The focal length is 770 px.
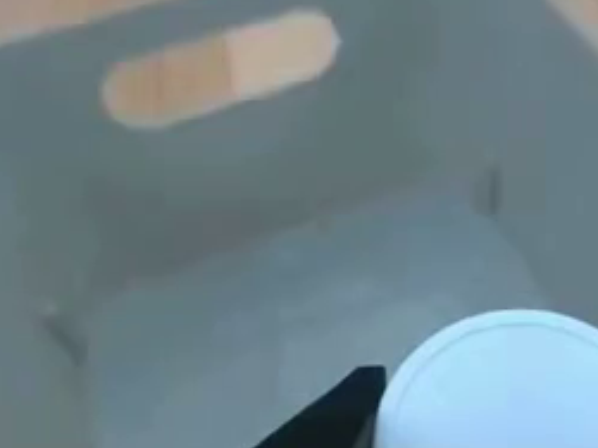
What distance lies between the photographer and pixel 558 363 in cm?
8.7

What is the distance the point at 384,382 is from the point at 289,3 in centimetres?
11.1

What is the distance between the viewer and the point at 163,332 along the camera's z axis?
0.706 ft

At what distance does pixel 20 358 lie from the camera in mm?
181

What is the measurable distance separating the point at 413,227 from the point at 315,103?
1.95 inches

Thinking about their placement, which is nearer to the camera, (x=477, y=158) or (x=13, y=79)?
(x=13, y=79)

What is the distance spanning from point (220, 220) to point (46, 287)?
0.046 metres

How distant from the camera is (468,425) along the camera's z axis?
0.085 m

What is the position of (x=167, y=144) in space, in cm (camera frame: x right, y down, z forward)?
(-3.0, -1.9, 19.4)

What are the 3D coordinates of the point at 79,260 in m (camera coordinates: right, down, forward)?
(-0.054, 0.010, 0.208)

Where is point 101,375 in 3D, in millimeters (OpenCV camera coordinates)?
(-50, 40, 211)

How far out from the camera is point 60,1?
0.340 metres

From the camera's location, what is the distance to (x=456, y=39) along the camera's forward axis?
0.633 ft

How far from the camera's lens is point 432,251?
218 millimetres

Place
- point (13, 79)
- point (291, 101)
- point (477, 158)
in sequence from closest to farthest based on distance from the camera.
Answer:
point (13, 79), point (291, 101), point (477, 158)

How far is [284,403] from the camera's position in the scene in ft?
0.643

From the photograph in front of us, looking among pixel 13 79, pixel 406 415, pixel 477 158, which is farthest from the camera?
pixel 477 158

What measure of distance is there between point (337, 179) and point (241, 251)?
0.034 metres

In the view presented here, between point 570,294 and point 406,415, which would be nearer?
point 406,415

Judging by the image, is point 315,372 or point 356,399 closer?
point 356,399

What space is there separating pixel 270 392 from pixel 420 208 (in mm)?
71

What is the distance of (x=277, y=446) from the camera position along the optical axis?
78 mm

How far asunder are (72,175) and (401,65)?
8.4cm
